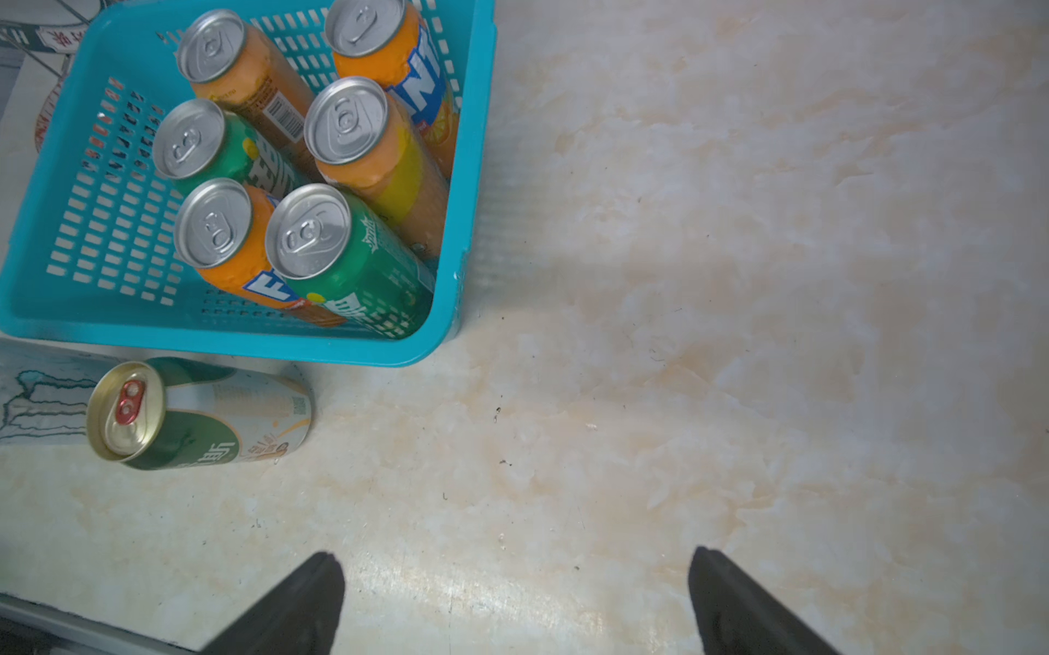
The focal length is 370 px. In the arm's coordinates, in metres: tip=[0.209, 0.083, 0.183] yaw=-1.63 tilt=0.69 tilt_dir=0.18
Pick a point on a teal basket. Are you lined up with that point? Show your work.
Teal basket: pixel (96, 283)
Going straight down, the gripper lands at: (566, 475)
Gap right in the picture ≈ -0.372 m
Gap up in the picture ≈ 0.134 m
Picture right, in the arm's axes = (cos(yaw), sin(yaw)) = (cos(-1.63), sin(-1.63)) = (-0.059, -0.998)
Picture up, in the arm's axes = (-sin(yaw), cos(yaw)) = (0.998, -0.059)
Move = gap right × picture right + gap up × picture up = -0.372 × (-0.059, -0.998) + 0.134 × (0.998, -0.059) = (0.156, 0.363) m
Goal = tip + move = (0.209, 0.083) + (0.156, 0.363) = (0.365, 0.446) m
Distance to move = √(0.156² + 0.363²) = 0.395 m
Lined up (within 0.02 m)? 0.395 ≥ 0.02, so no
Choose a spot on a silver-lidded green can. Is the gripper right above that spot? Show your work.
Silver-lidded green can: pixel (176, 412)
Going straight down, the gripper lands at: (566, 475)
Gap right in the picture ≈ -0.215 m
Gap up in the picture ≈ 0.036 m
Picture right, in the arm's axes = (cos(yaw), sin(yaw)) = (cos(-1.63), sin(-1.63)) = (-0.059, -0.998)
Picture up, in the arm's axes = (-sin(yaw), cos(yaw)) = (0.998, -0.059)
Move = gap right × picture right + gap up × picture up = -0.215 × (-0.059, -0.998) + 0.036 × (0.998, -0.059) = (0.049, 0.212) m
Goal = tip + move = (0.209, 0.083) + (0.049, 0.212) = (0.258, 0.295) m
Distance to move = √(0.049² + 0.212²) = 0.218 m
Lined up (within 0.02 m)? 0.218 ≥ 0.02, so no
